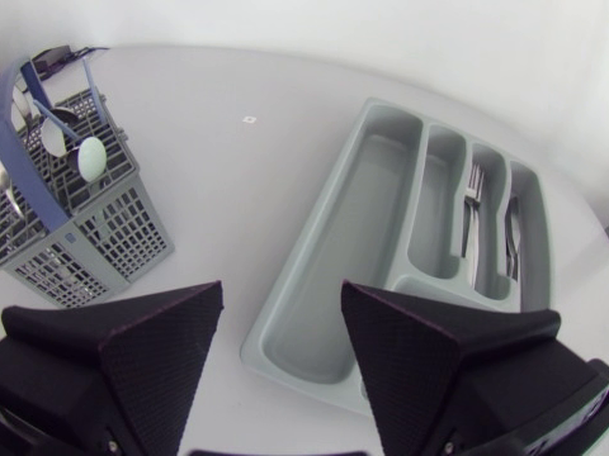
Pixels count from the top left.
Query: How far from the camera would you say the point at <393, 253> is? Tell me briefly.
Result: The range from the camera to the point at <393, 253> is 24.5 cm.
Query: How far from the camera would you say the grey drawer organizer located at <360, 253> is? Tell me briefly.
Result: The range from the camera to the grey drawer organizer located at <360, 253> is 29.1 cm.
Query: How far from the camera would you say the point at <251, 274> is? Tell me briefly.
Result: The range from the camera to the point at <251, 274> is 27.2 cm.
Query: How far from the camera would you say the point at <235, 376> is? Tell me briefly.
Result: The range from the camera to the point at <235, 376> is 21.7 cm.
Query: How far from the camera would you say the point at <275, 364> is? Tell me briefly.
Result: The range from the camera to the point at <275, 364> is 20.1 cm.
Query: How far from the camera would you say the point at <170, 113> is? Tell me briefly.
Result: The range from the camera to the point at <170, 113> is 41.6 cm.
